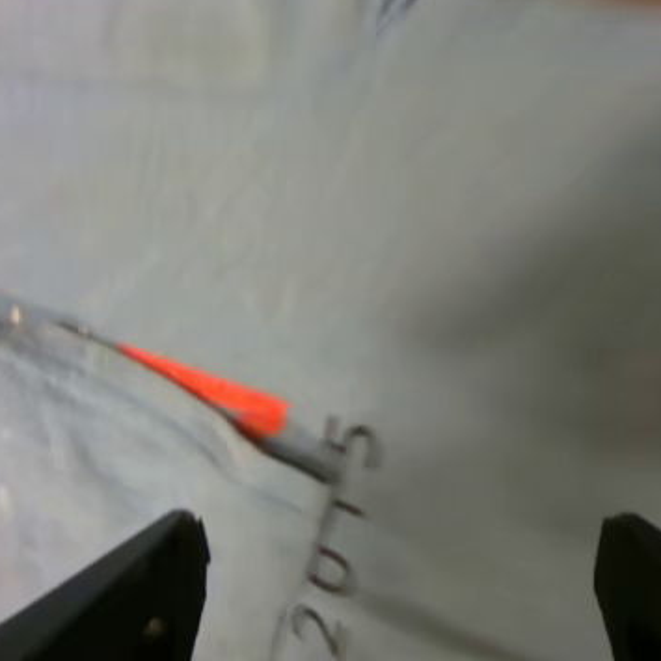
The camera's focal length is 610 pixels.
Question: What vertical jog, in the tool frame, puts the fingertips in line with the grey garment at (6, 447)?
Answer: 1.6 inches down

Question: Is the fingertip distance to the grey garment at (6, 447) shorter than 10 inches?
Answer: yes

